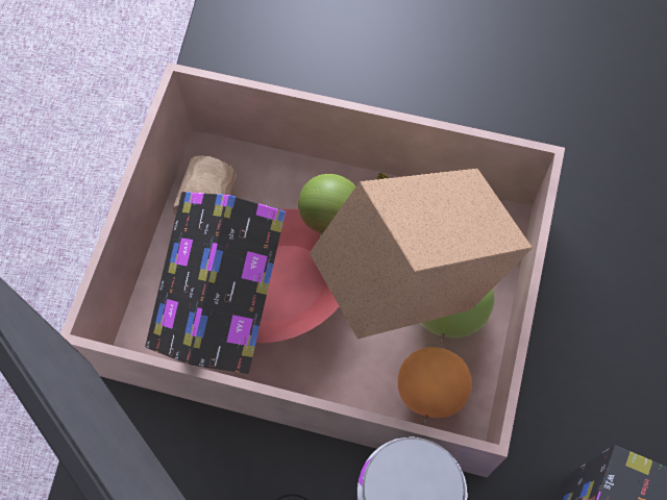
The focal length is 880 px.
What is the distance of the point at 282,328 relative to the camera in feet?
2.773

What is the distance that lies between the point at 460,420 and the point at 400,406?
0.059 meters

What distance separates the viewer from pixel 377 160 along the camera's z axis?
0.942 m

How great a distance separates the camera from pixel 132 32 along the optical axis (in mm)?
2104

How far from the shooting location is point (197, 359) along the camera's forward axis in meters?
0.757

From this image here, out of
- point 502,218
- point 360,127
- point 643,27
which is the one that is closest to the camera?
point 502,218

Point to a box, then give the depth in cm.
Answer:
[417,249], 68.0 cm

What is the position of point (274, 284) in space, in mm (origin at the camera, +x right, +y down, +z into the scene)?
(-60, 35, 891)

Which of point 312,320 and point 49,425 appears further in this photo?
point 312,320

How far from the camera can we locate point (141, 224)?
89.3 centimetres

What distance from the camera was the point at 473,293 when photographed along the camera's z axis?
77.6cm

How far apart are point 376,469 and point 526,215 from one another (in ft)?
1.187

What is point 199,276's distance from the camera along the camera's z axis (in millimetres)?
771

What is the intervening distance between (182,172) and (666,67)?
0.564 metres

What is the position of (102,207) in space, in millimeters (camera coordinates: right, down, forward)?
(-506, -93, 1928)

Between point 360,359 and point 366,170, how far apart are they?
0.214m

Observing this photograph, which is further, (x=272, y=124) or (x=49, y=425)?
(x=272, y=124)

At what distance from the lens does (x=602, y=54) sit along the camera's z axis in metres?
1.018
